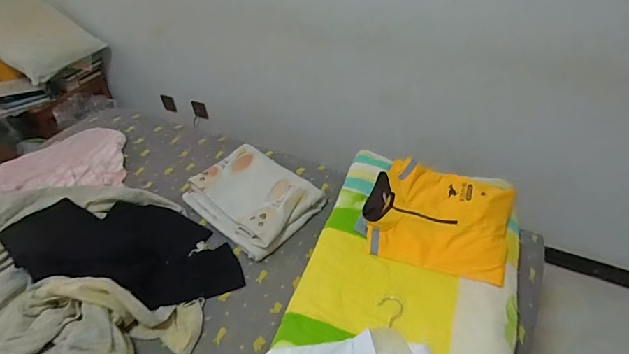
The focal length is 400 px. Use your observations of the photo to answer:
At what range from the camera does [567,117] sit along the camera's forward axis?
5.372 ft

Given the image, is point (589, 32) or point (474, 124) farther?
point (474, 124)

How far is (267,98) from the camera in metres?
2.621

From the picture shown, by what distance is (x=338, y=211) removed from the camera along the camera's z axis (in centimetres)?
118.3

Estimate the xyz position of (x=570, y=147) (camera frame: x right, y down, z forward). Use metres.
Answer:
(1.090, -0.123, 1.685)

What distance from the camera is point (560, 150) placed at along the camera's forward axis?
1717 millimetres

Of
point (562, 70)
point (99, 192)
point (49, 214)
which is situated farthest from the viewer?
point (562, 70)

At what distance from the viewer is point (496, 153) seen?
1912 millimetres

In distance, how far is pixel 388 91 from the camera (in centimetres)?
215.0

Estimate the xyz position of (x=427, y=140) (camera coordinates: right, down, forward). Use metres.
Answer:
(0.605, -0.197, 2.122)

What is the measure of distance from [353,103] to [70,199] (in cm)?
154.9

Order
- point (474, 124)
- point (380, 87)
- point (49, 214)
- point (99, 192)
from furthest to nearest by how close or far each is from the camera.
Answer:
point (380, 87), point (474, 124), point (99, 192), point (49, 214)

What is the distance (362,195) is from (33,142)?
2.259 meters

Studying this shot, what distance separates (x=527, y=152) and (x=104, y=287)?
1753mm

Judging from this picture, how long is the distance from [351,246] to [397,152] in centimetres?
130.0

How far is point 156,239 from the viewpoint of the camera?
121.7 cm

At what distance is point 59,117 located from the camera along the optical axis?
225.2cm

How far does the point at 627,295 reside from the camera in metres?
1.666

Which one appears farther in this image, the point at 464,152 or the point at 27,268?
the point at 464,152

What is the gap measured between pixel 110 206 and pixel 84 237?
0.415ft

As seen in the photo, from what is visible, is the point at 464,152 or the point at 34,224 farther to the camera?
the point at 464,152

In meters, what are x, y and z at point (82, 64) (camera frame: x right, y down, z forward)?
(-1.391, -0.677, 2.376)

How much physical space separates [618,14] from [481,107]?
63.5 centimetres
